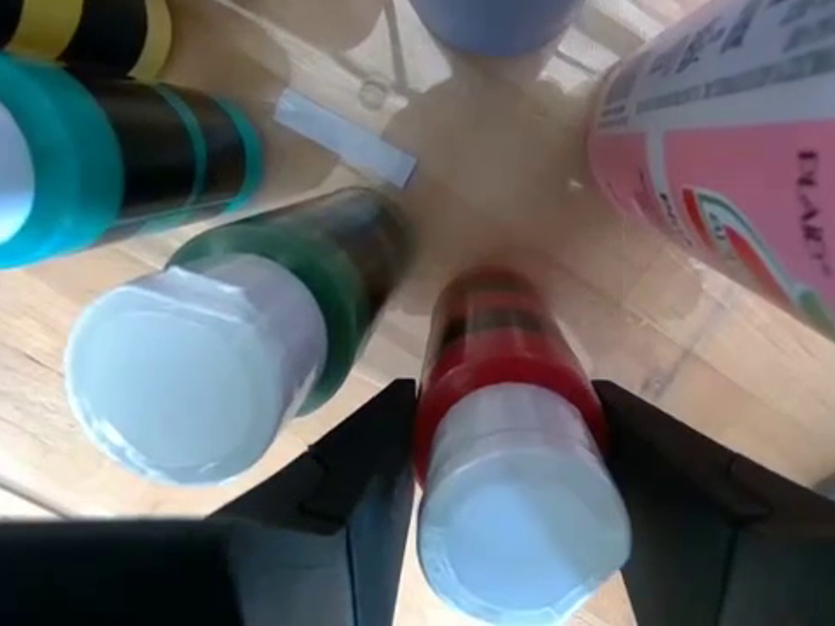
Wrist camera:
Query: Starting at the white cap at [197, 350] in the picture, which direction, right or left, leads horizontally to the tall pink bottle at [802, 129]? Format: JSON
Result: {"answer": "right"}
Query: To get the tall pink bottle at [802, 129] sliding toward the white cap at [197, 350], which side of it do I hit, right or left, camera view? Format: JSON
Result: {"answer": "right"}
